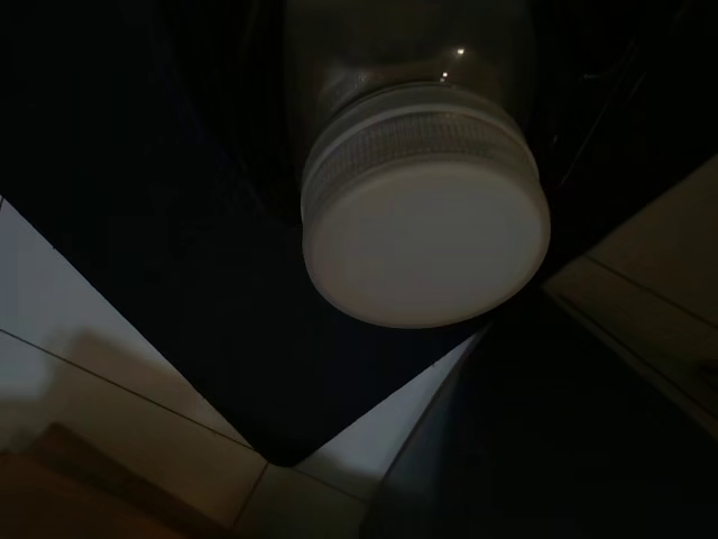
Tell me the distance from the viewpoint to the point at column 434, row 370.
Looks like 29.0 in.

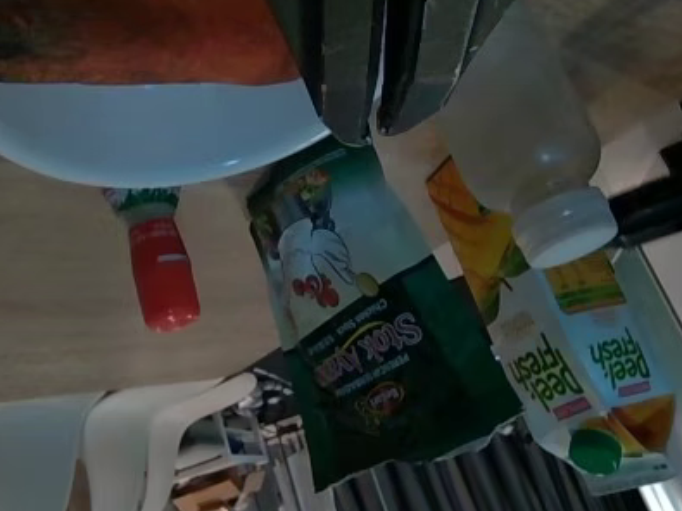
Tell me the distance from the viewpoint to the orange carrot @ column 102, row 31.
Looks like 7.5 in.

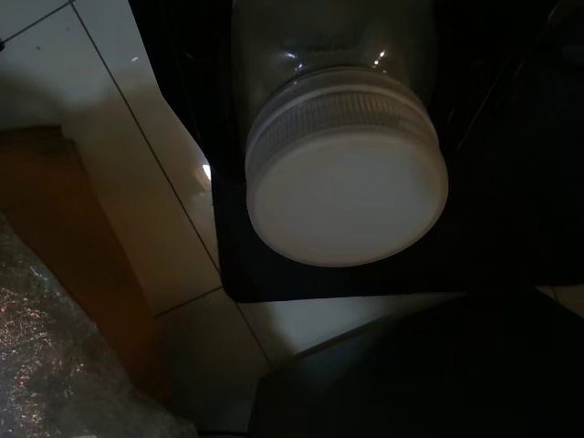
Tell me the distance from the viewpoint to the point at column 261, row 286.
Looks like 27.5 in.

